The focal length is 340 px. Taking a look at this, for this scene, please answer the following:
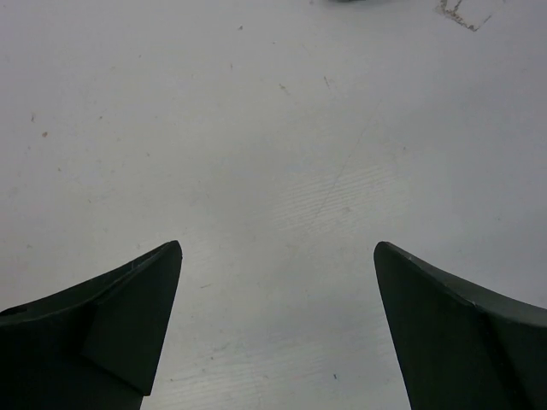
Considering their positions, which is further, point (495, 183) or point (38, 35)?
point (38, 35)

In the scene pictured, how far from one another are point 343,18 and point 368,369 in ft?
1.069

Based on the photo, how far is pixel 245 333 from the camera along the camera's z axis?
1.011 feet

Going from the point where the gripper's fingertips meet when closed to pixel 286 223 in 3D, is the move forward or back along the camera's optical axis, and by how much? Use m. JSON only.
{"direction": "forward", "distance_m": 0.163}

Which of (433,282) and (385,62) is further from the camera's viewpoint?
(385,62)

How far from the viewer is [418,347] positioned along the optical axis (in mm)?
105

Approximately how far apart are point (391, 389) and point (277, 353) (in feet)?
0.333

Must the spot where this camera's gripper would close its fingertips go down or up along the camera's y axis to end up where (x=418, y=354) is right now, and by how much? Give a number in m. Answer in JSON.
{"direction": "down", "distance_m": 0.027}

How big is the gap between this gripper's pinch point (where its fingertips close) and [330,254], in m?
0.161

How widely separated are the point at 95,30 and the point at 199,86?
0.152m

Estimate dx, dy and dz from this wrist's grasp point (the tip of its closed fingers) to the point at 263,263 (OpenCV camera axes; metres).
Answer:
(-0.014, 0.031, 0.163)

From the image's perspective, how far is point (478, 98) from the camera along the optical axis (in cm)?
29.4

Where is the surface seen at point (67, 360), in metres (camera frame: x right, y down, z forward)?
(-0.046, 0.032, 0.071)

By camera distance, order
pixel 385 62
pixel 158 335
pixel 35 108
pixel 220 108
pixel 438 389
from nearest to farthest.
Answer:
pixel 438 389, pixel 158 335, pixel 385 62, pixel 220 108, pixel 35 108

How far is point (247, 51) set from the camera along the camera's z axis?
0.339 m

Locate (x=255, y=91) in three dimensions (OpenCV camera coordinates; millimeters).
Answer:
(-24, -118, 333)

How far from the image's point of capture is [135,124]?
353mm

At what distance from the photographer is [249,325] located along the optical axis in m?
0.308

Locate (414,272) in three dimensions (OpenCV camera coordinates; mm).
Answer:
(43, 20, 107)

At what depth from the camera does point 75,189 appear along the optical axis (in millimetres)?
358

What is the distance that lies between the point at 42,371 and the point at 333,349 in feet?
0.863

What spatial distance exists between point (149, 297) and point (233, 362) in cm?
22.1

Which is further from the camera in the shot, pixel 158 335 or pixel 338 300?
pixel 338 300

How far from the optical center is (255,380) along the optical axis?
30.2 cm

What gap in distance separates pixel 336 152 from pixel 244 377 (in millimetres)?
222

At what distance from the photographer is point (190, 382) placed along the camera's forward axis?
12.29 inches

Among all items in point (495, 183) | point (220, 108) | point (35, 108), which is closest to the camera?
point (495, 183)
